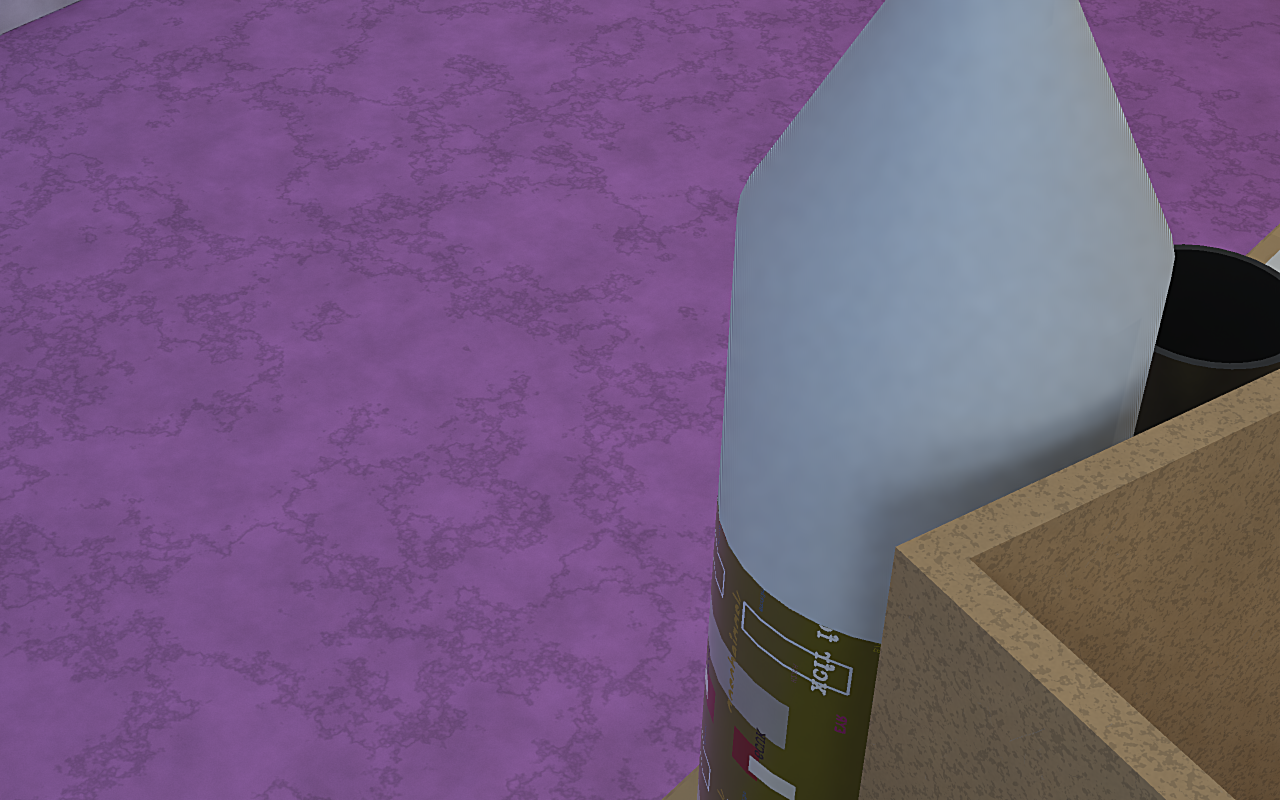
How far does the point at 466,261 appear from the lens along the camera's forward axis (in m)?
1.96

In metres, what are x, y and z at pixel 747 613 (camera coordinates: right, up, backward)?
(0.024, -0.047, -0.441)

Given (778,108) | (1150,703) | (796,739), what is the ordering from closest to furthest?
(1150,703) < (796,739) < (778,108)

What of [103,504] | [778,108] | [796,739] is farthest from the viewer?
[778,108]

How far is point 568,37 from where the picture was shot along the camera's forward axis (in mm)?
2316

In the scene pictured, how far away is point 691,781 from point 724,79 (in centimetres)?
173.1

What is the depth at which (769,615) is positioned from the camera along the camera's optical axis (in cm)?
43.3

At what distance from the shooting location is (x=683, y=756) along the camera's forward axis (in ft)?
4.85

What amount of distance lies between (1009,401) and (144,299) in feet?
5.32

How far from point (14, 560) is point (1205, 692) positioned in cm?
134.9

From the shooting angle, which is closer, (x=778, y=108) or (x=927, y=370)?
(x=927, y=370)

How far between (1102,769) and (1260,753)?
0.558 feet

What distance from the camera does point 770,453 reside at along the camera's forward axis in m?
0.41

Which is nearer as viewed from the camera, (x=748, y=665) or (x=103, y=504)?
(x=748, y=665)

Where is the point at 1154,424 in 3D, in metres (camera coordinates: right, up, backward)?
(0.164, -0.008, -0.636)

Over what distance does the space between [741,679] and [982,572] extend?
0.12m

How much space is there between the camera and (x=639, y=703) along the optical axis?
1.52m

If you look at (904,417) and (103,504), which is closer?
(904,417)

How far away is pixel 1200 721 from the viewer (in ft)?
1.44

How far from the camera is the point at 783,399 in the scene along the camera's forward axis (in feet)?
1.30

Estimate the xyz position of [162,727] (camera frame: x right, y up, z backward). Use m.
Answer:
(-0.357, -0.245, -1.488)

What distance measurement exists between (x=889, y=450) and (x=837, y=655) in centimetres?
6.0

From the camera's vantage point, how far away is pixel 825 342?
1.244 ft
